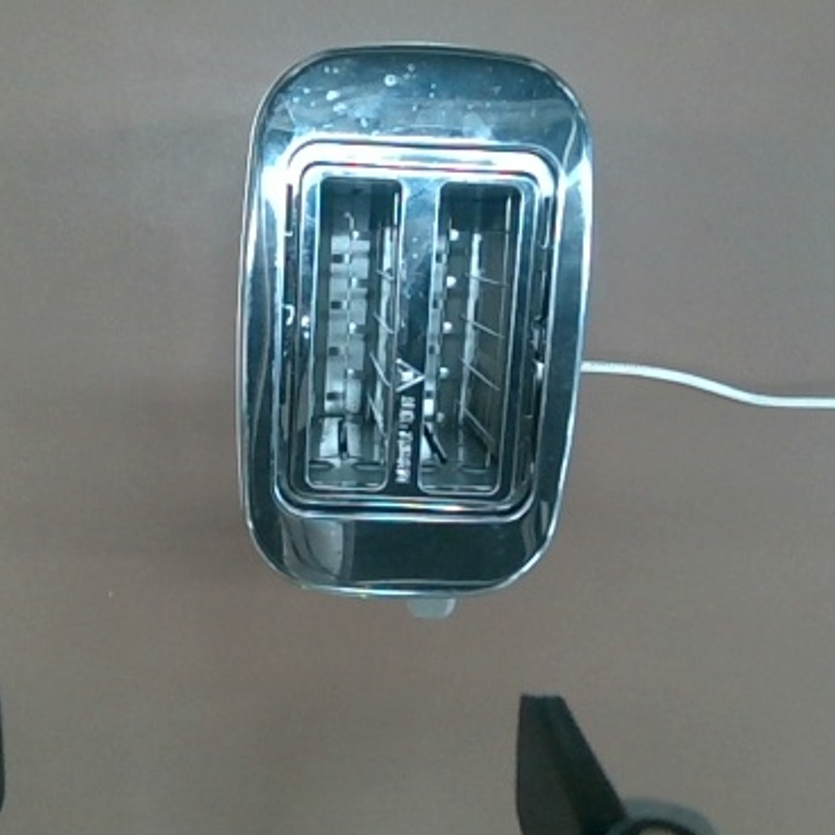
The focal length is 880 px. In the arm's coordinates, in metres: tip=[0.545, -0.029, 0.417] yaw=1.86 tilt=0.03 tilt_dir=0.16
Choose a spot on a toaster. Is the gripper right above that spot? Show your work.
Toaster: at (416, 359)
Going straight down, the gripper lands at: (299, 444)
Offset right in the image ≈ 0.053 m
Offset up in the image ≈ 0.039 m
Image right, in the arm's axes = (cos(yaw), sin(yaw)) = (cos(1.86), sin(1.86)) = (-0.285, 0.958)
Image up, in the arm's axes = (-sin(yaw), cos(yaw)) = (-0.958, -0.285)
Move = offset right * image right + offset up * image up = 0.053 * (-0.285, 0.958) + 0.039 * (-0.958, -0.285) = (-0.052, 0.040) m
Target = tip + move = (0.545, -0.029) + (-0.052, 0.040) = (0.493, 0.011) m
Length of the move = sqrt((-0.052)^2 + 0.040^2) = 0.066 m
Lined up (within 0.02 m)? 0.066 >= 0.02, so no
